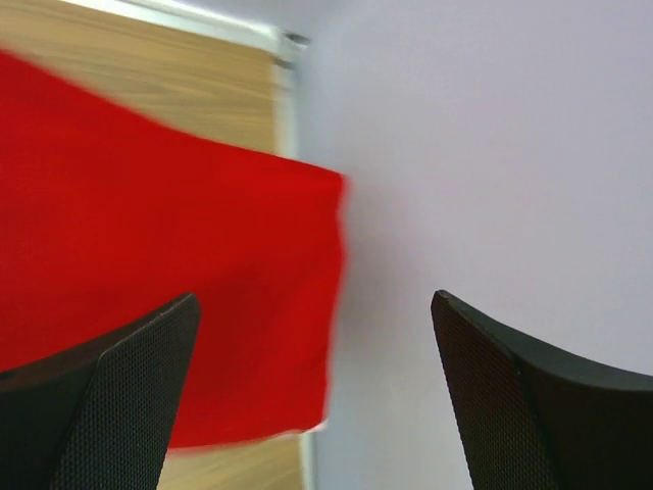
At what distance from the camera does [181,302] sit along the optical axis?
133mm

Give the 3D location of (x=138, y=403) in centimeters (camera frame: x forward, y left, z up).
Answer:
(10.1, 4.9, -4.0)

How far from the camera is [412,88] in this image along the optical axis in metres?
0.351

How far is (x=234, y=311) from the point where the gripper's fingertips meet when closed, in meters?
0.129

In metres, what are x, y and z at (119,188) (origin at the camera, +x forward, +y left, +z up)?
(0.234, 0.123, 0.035)

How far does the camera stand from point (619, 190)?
22.4cm

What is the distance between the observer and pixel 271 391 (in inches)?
10.89

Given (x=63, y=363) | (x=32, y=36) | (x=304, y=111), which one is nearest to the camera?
(x=63, y=363)

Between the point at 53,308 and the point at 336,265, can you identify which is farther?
the point at 336,265

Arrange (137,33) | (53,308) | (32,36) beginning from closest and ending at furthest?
(53,308), (32,36), (137,33)

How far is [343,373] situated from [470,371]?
34.1 cm

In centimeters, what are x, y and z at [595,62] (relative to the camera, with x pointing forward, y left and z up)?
(23.3, -15.7, 10.8)

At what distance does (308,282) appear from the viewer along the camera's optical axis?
11.69 inches

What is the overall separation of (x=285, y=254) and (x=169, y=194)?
0.287 feet

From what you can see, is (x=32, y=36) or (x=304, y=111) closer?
(x=32, y=36)

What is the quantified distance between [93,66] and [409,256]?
30.1cm

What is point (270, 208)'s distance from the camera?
28.7 centimetres

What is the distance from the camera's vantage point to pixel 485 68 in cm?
29.2

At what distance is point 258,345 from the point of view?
270 mm

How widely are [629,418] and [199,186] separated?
0.252 m

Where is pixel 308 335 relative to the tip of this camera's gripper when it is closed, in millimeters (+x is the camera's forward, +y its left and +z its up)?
(143, 9, -45)

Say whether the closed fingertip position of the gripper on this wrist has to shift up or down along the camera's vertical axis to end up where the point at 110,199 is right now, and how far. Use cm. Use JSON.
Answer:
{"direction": "up", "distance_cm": 4.7}

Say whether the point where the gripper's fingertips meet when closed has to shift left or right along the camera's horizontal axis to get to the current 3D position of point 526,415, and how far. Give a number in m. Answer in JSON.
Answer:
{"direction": "right", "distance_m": 0.045}

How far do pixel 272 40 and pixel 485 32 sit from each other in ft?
0.701

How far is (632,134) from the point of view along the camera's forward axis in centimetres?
21.9

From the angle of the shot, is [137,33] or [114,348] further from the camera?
[137,33]

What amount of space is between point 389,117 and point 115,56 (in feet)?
0.780
